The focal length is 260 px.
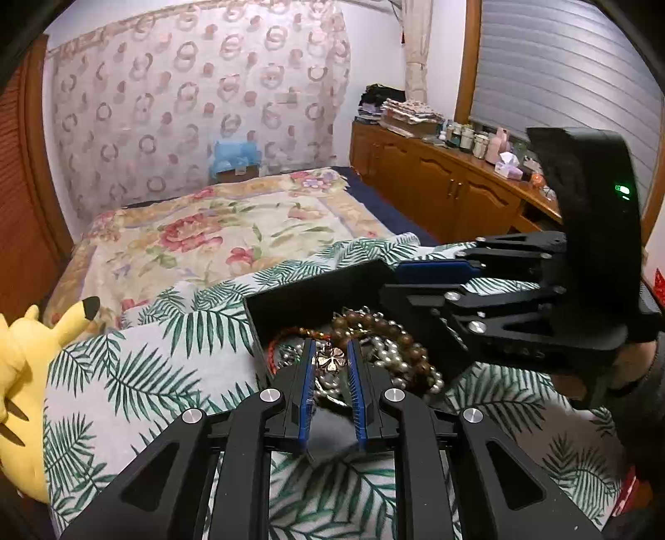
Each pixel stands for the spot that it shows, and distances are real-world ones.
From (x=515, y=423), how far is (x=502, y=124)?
1.818 meters

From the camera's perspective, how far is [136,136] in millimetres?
1150

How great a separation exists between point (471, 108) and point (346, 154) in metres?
1.152

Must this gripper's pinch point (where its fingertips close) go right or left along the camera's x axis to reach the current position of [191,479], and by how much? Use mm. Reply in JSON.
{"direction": "left", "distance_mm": 36}

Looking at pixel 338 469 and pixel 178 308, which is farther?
pixel 178 308

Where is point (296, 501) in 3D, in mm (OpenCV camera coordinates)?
(-24, 149, 125)

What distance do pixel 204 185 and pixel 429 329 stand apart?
198.2cm

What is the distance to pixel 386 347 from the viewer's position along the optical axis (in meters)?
0.198

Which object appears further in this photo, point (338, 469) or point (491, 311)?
point (338, 469)

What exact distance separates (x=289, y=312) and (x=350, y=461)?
0.129m

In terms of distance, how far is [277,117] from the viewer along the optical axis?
5.222 ft

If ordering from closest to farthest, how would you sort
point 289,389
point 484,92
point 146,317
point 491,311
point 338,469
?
point 289,389 → point 491,311 → point 338,469 → point 146,317 → point 484,92

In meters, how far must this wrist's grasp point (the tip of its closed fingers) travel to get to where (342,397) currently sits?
0.070

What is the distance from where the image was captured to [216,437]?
2.47 inches

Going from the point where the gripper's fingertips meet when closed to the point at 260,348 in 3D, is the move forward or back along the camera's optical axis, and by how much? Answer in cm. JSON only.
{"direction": "forward", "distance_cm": 2.3}

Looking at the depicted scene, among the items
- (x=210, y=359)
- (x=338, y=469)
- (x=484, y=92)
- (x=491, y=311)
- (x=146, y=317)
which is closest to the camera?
(x=491, y=311)

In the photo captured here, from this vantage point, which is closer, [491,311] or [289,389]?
[289,389]

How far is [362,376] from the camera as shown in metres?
0.093

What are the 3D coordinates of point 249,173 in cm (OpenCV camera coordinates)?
(-57.0, -76.2, 159.4)

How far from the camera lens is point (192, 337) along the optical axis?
21.6 cm

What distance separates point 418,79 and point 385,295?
6.942ft

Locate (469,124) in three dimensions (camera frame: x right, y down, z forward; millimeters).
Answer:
(975, -1128, 1375)

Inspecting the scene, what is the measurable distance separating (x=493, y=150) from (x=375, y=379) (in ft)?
5.242

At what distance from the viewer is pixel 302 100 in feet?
5.118

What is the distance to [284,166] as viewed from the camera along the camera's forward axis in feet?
6.108

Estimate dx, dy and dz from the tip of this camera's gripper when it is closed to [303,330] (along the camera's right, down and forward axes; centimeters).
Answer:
(-2.5, 0.8, 9.2)

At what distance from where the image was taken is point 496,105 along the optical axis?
3.728ft
